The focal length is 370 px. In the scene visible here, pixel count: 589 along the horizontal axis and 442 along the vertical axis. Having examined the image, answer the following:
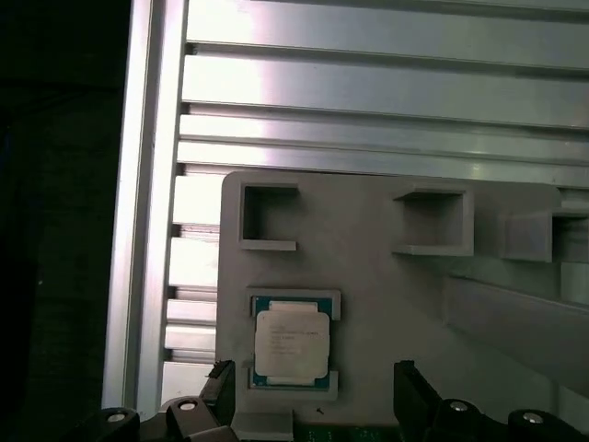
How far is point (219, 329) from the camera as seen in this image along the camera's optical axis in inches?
8.92

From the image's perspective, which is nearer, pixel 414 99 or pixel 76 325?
pixel 414 99

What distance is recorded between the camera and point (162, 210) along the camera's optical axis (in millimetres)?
235

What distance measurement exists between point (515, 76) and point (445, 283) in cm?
14.5

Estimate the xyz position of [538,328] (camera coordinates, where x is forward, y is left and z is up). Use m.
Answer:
(0.140, -0.096, -0.040)

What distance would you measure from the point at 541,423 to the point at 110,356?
0.229m

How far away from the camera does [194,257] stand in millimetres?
235

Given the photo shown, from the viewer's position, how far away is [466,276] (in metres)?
0.230

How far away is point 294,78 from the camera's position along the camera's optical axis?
0.238 m

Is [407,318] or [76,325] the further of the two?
[76,325]

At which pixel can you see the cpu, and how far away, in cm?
(292, 343), 21.1 cm

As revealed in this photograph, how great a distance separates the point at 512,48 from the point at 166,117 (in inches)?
9.16

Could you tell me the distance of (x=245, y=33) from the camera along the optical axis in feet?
0.782

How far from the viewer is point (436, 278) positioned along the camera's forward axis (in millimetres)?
229

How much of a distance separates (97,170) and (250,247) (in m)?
1.061

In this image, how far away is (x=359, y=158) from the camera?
0.237 meters

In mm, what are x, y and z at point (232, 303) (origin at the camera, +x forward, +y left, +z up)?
(227, 38, -48)
